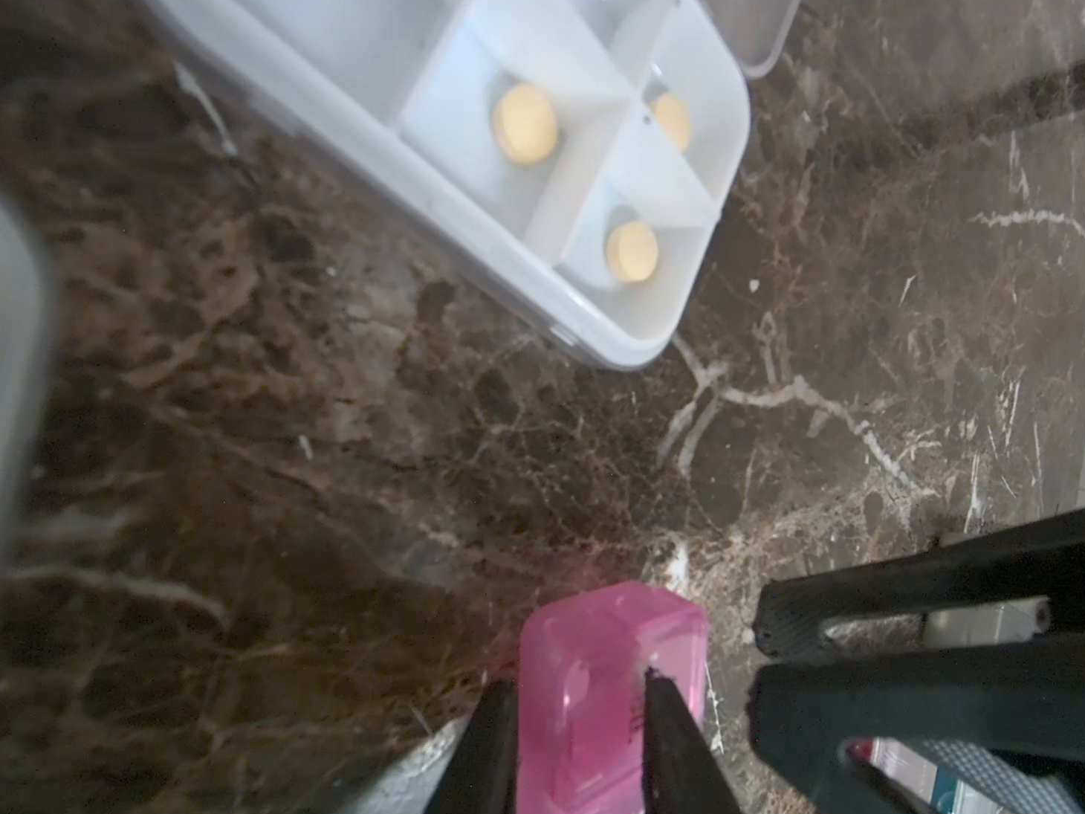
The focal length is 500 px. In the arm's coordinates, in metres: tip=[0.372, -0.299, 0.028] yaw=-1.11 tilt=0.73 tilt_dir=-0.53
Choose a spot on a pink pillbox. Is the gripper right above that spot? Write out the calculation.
Pink pillbox: pixel (611, 636)
Where the gripper would land: (576, 710)
Error right in the picture ≈ 0.003 m
Error up in the picture ≈ 0.014 m
Picture right, in the arm's axes = (cos(yaw), sin(yaw)) = (cos(-1.11), sin(-1.11)) = (0.445, -0.896)
Picture up, in the arm's axes = (-sin(yaw), cos(yaw)) = (0.896, 0.445)
Move = error right · picture right + error up · picture up = 0.003 · (0.445, -0.896) + 0.014 · (0.896, 0.445) = (0.014, 0.004) m
Goal = tip + move = (0.372, -0.299) + (0.014, 0.004) = (0.386, -0.295) m
Distance to move = √(0.014² + 0.004²) = 0.015 m
Lined up (within 0.02 m)? 0.015 < 0.02, so yes
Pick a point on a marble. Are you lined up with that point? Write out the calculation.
Marble: pixel (256, 444)
Where the gripper would land: (576, 710)
Error right in the picture ≈ -0.048 m
Error up in the picture ≈ 0.050 m
Picture right, in the arm's axes = (cos(yaw), sin(yaw)) = (cos(-1.11), sin(-1.11)) = (0.445, -0.896)
Picture up, in the arm's axes = (-sin(yaw), cos(yaw)) = (0.896, 0.445)
Move = error right · picture right + error up · picture up = -0.048 · (0.445, -0.896) + 0.050 · (0.896, 0.445) = (0.023, 0.065) m
Goal = tip + move = (0.372, -0.299) + (0.023, 0.065) = (0.395, -0.234) m
Distance to move = √(0.023² + 0.065²) = 0.069 m
Lined up (within 0.02 m)? 0.069 ≥ 0.02, so no
